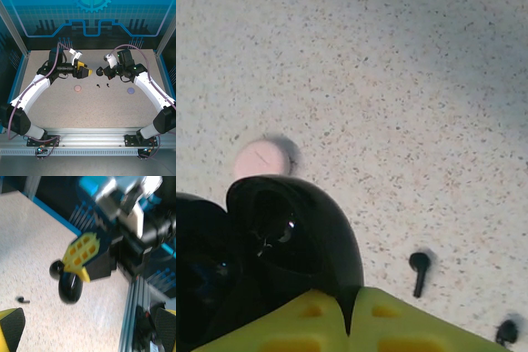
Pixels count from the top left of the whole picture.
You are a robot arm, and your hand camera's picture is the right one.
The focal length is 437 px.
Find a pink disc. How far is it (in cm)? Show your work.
Pixel: (260, 157)
Opposite edges: (235, 161), (288, 156)
Span in the image = √((288 - 235)² + (161 - 156)²) = 53 px
Real span ≈ 4.6 cm
Distance = focal length · real span / span in the image = 437 · 4.6 / 53 = 37.9 cm
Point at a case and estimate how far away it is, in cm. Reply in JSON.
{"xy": [232, 264], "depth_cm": 9.4}
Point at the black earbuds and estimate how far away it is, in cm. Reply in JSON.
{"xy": [419, 265], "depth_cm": 32.1}
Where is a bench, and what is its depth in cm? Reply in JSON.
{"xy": [486, 46], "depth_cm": 39.6}
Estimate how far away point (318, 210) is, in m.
0.090
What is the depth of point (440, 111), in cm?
37.8
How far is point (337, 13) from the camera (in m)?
0.442
